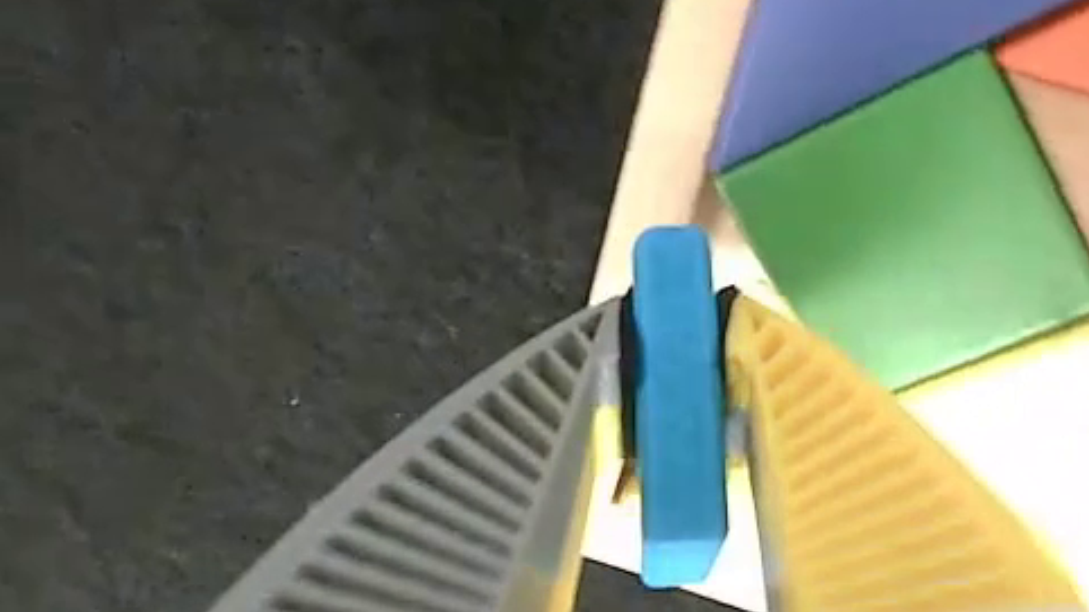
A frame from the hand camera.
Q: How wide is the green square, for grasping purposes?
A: 1.3 in
